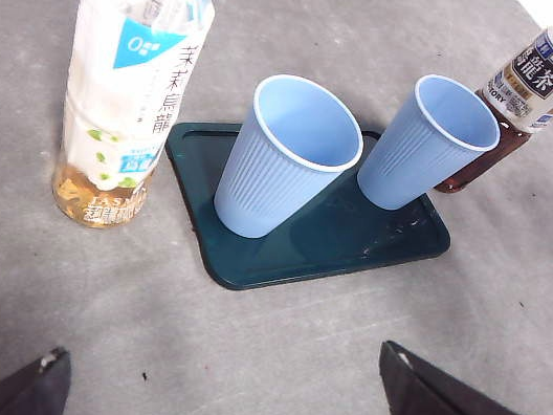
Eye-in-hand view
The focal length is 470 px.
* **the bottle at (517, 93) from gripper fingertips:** 43cm.
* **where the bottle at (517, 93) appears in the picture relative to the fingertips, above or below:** Above.
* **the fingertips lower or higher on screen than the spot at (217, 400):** Higher.
